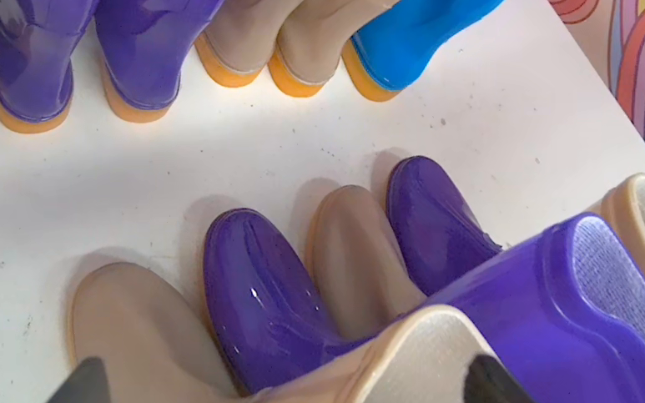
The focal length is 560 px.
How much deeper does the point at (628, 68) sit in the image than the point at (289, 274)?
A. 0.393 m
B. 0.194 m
A. 0.393 m
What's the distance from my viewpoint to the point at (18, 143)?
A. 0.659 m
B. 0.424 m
B. 0.424 m
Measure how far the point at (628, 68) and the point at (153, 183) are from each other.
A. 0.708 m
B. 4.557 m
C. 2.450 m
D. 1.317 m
A. 0.708 m
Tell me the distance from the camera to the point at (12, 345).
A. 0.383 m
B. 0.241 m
A. 0.383 m
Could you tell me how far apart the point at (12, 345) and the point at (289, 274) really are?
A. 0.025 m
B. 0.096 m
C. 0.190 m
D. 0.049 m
C. 0.190 m
